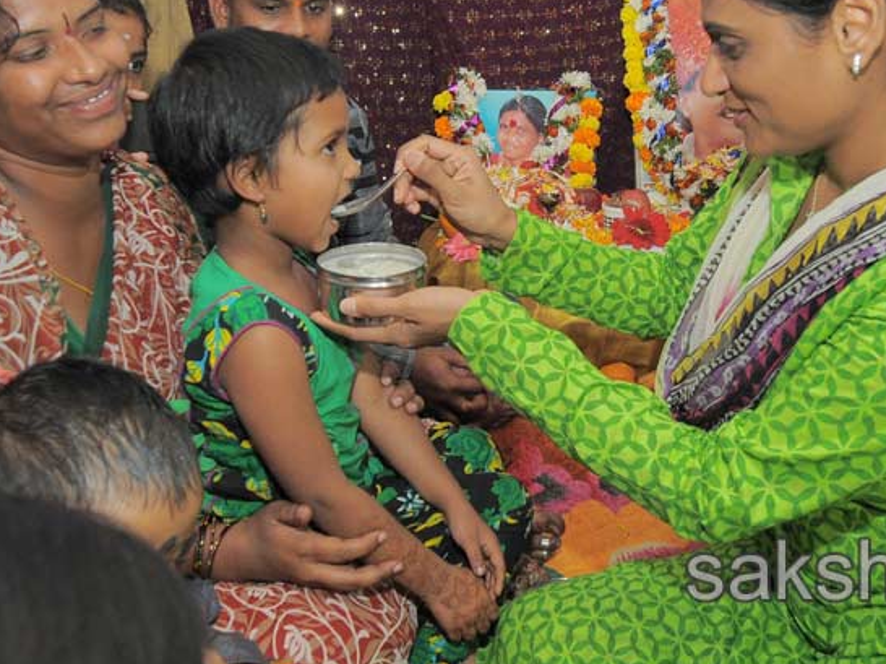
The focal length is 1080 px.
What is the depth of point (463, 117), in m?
4.266
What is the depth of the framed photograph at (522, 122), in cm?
428.5
